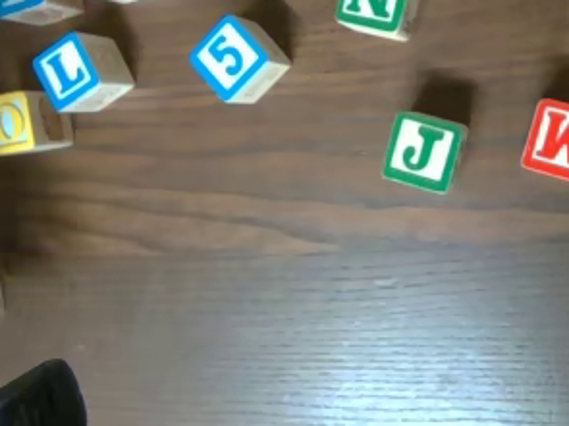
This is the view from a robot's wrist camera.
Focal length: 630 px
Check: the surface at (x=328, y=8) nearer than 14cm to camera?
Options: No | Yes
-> No
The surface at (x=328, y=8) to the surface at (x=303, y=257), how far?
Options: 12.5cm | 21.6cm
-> 12.5cm
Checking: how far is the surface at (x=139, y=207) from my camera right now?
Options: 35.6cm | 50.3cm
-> 35.6cm
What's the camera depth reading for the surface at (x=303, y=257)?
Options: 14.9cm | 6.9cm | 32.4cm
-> 32.4cm
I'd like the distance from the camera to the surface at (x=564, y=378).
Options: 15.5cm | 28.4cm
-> 28.4cm
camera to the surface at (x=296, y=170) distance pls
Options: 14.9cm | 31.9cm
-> 31.9cm
